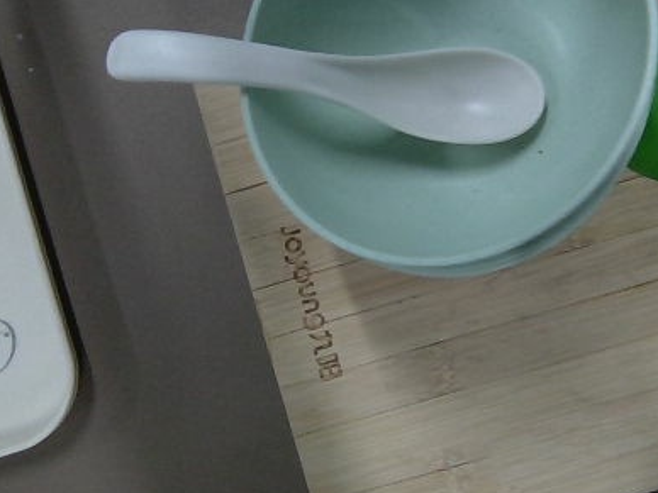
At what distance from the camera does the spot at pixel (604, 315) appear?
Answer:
33.3 centimetres
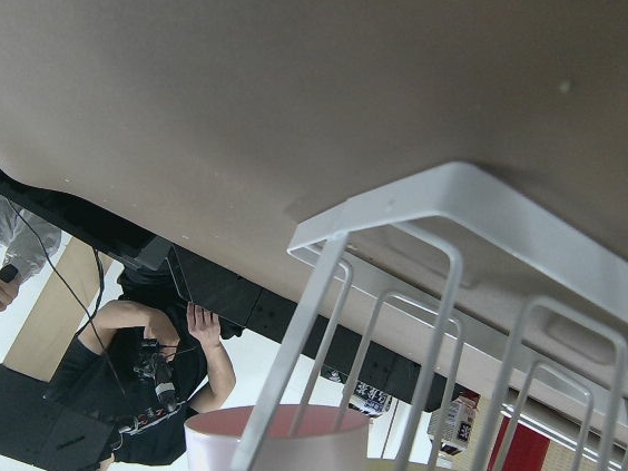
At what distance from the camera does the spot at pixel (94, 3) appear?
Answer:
12.6 centimetres
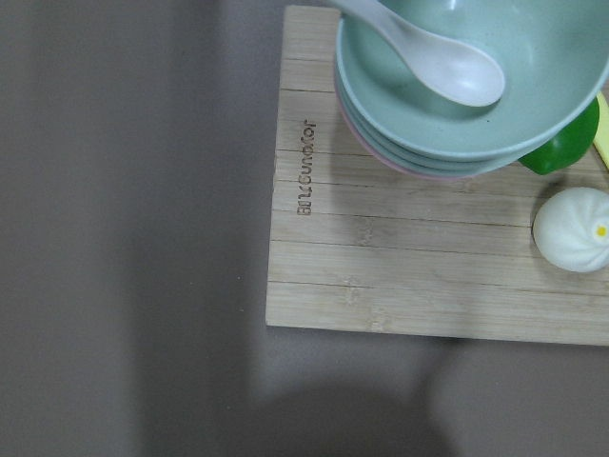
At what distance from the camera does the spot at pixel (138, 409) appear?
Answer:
34.4 centimetres
